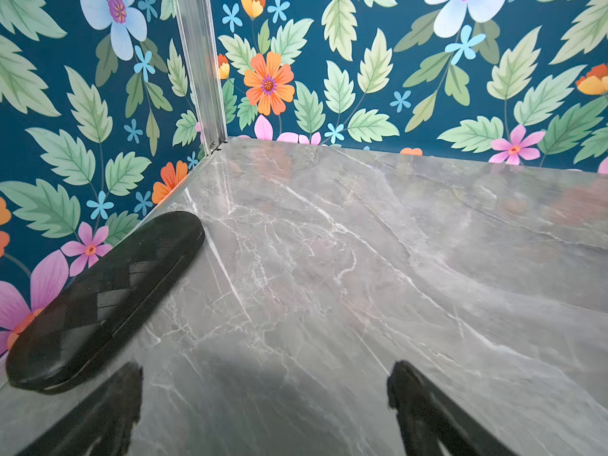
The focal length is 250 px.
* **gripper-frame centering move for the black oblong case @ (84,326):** left: 12.3 cm, then down: 4.2 cm
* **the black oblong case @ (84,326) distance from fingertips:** 14.3 cm
